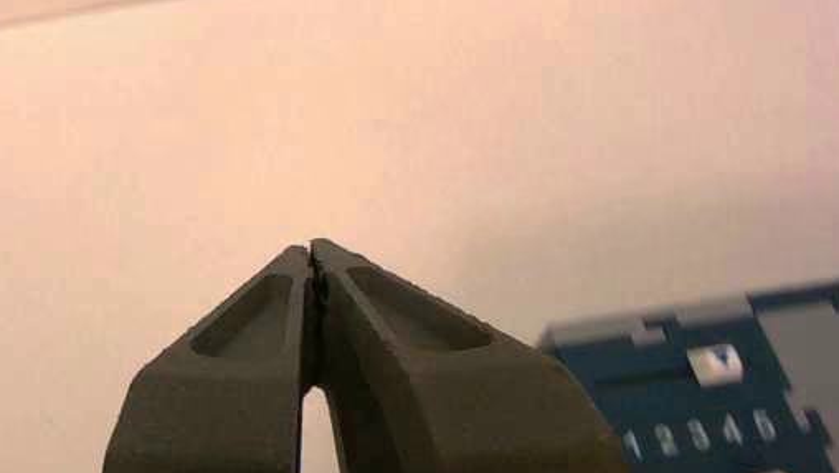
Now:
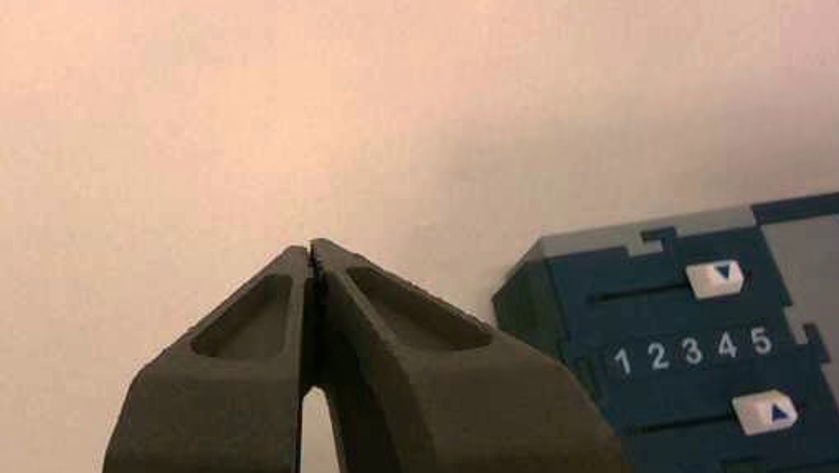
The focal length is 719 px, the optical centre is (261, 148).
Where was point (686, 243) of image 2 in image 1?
[686, 330]
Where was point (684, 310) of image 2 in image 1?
[687, 394]
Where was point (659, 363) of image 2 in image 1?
[667, 446]
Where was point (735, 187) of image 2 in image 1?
[735, 277]
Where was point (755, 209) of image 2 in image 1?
[751, 297]
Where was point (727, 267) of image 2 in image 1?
[725, 352]
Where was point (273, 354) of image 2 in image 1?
on the gripper
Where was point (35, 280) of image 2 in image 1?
[74, 368]
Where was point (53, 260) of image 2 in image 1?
[91, 349]
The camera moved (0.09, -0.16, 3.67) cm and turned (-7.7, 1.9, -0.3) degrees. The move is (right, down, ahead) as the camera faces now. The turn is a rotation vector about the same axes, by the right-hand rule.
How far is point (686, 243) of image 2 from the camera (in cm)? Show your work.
Match in image 1: (686, 330)
Lens distortion: small
Corrected for the turn = (686, 330) rotated by (7.7, -1.9, 0.3) degrees = (644, 230)
Parallax in x = 644 - 686 = -42 px
Pixels from centre = 644 - 261 = 383 px
Depth = (focal length * move right - pixels from centre * move ahead) / parallax = (719 * 0.09 - 383 * 3.67) / (-42) = (64.71 - 1405.61) / (-42) = -1340.9 / (-42) = 31.9 cm
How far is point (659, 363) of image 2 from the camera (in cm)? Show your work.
Match in image 1: (667, 446)
Lens distortion: small
Corrected for the turn = (667, 446) rotated by (7.7, -1.9, 0.3) degrees = (618, 336)
Parallax in x = 618 - 659 = -41 px
Pixels from centre = 618 - 261 = 357 px
Depth = (focal length * move right - pixels from centre * move ahead) / parallax = (719 * 0.09 - 357 * 3.67) / (-41) = (64.71 - 1310.19) / (-41) = -1245.48 / (-41) = 30.4 cm
